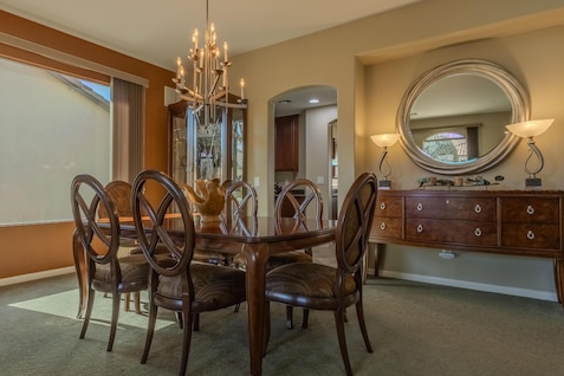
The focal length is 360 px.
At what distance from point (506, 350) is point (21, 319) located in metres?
3.21

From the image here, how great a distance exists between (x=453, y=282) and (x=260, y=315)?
270 centimetres

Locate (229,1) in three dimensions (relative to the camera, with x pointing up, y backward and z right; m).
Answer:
(1.79, -3.48, -0.51)

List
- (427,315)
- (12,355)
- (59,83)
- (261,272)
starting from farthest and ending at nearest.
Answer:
(59,83)
(427,315)
(12,355)
(261,272)

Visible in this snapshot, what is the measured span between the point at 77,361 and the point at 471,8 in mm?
4061

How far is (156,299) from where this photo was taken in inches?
72.3

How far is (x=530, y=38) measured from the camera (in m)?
3.37

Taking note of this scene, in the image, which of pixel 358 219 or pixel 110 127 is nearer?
pixel 358 219

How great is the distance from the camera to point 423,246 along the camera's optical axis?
327 centimetres

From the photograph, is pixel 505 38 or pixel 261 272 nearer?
pixel 261 272

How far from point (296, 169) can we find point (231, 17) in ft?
11.0

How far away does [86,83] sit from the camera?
4.35 m

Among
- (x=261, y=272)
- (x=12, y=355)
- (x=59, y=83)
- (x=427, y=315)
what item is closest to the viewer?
(x=261, y=272)

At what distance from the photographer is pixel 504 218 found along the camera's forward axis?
297 centimetres

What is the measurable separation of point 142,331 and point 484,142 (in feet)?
11.0

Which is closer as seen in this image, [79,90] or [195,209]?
[195,209]

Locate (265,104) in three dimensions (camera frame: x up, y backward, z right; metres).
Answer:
(1.06, -4.61, -0.22)

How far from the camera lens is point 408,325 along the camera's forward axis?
2.53 meters

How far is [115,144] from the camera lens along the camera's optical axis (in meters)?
4.42

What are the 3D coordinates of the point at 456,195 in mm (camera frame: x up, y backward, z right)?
(-70, -3157, 1488)

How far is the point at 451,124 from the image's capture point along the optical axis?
12.1 ft

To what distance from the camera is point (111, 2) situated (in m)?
3.44

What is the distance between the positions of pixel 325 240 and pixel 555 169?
248 centimetres
